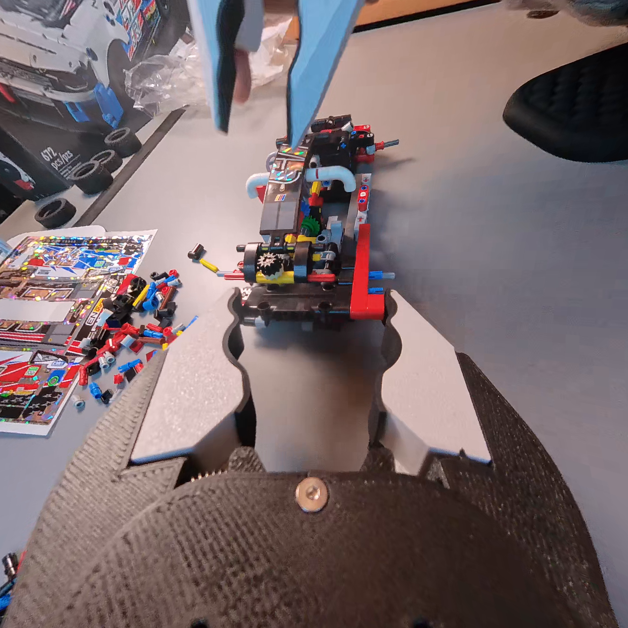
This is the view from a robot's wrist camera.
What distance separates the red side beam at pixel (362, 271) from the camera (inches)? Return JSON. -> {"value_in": 5.7}
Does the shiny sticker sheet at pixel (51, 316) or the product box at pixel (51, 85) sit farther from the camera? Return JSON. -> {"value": "product box"}
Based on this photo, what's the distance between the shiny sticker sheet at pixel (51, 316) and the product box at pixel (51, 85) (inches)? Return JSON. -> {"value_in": 12.7}
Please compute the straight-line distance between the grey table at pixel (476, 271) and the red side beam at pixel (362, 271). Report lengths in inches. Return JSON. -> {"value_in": 3.7}
